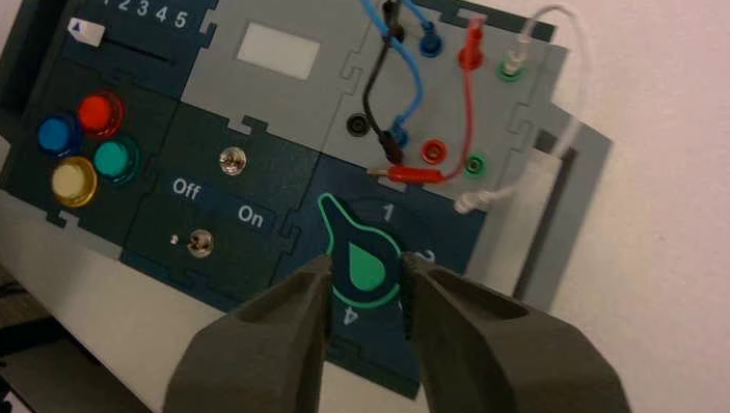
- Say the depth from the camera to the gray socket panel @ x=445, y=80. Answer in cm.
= 24.9
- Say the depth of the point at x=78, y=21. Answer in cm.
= 26.9
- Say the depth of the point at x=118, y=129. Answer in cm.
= 27.7
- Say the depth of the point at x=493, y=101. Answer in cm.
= 24.5
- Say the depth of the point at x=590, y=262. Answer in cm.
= 31.6
